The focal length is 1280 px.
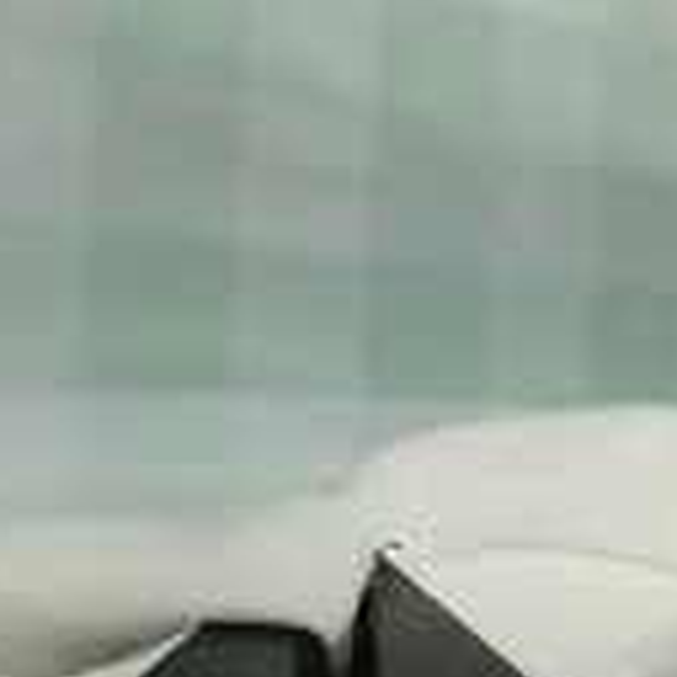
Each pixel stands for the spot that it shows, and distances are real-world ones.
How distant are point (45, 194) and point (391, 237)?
8.9 centimetres

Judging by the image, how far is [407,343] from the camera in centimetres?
32.7

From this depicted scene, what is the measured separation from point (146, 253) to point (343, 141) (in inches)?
2.41

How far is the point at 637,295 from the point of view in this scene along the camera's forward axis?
0.368 meters

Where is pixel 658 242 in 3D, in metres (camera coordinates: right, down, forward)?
(0.093, -0.028, 0.374)

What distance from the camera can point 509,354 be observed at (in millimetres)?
343

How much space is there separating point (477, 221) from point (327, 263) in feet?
0.156

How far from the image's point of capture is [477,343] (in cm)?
33.8

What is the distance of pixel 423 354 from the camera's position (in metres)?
0.329

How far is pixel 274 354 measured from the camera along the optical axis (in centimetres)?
30.8

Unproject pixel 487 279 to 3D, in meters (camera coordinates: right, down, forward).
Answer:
(0.040, -0.016, 0.342)

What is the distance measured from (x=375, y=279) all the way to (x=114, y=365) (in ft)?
0.238

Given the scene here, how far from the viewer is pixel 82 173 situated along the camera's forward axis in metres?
0.291

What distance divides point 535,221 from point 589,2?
67 millimetres

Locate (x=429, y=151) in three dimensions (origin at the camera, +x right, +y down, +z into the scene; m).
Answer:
(0.024, -0.049, 0.337)

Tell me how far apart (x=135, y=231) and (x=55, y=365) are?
3.6 cm

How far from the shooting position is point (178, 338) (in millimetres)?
297

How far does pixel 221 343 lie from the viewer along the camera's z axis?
0.302 m
